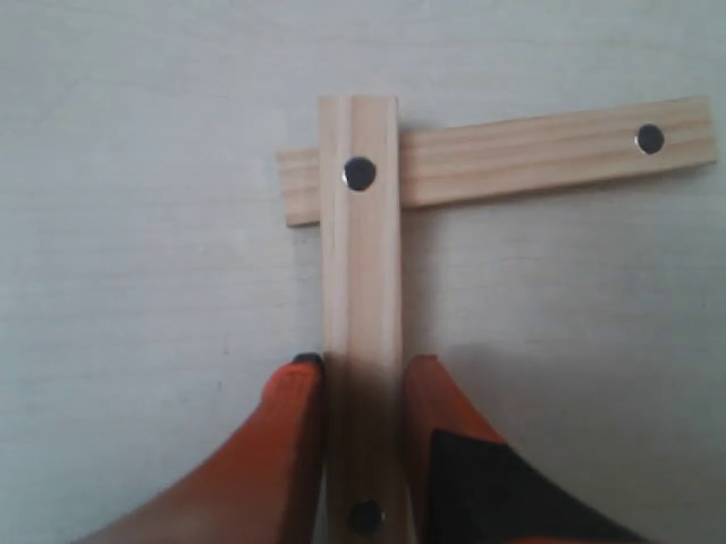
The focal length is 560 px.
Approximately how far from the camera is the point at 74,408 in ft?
0.372

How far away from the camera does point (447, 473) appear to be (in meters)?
0.074

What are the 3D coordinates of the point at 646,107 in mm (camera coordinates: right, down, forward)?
(69, -34, 136)

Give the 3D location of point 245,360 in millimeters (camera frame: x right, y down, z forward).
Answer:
(-25, 25, 121)

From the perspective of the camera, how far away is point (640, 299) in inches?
5.70

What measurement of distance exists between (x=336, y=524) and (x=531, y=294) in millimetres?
92

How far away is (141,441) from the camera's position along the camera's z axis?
11.5cm

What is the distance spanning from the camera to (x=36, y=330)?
11.4 centimetres

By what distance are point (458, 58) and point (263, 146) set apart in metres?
0.055

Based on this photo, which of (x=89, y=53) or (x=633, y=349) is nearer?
(x=89, y=53)

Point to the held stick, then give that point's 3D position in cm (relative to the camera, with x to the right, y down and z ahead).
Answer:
[361,329], at (0.0, 1.6, 10.9)

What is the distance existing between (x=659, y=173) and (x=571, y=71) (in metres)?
0.036

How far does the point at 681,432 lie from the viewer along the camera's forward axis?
0.470 feet

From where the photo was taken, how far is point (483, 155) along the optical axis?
12.8cm

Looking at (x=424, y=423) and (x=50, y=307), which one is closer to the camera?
(x=424, y=423)

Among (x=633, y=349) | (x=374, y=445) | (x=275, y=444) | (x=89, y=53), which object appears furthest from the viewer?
(x=633, y=349)

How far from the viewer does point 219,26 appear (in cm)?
12.9

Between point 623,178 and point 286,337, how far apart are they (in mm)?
89
